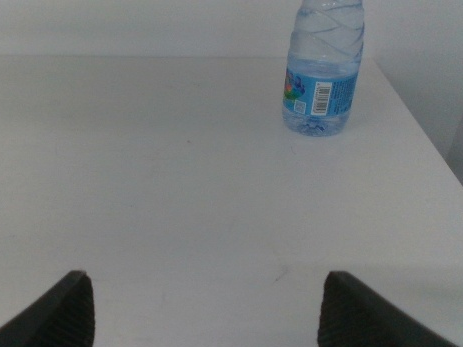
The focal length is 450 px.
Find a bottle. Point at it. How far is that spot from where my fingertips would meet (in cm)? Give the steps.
Where the fingertips would meet: pixel (209, 299), depth ≈ 11.9 cm
Bottle: pixel (326, 41), depth ≈ 39.0 cm
Forward = object depth − fingertip depth = 39.0 − 11.9 = 27.1 cm
Right of the fingertips ≈ 11.5 cm
Down from the fingertips ≈ -15.0 cm
Total distance = √(forward² + right² + down²) = √(27.1² + 11.5² + (-15.0)²) = 33.0 cm
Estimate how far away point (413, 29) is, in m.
0.579
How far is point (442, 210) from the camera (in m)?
0.348
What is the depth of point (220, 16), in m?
0.594
